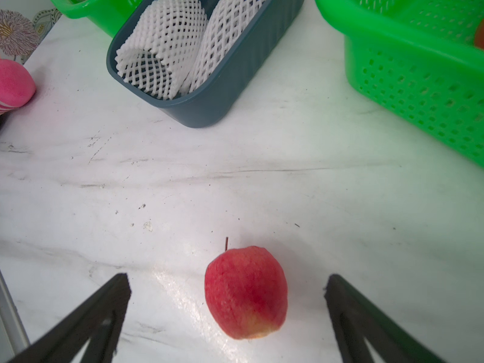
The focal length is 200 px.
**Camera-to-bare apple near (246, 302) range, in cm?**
12.5 centimeters.

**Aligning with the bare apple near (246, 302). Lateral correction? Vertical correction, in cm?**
1.1 centimeters right, 3.4 centimeters down.

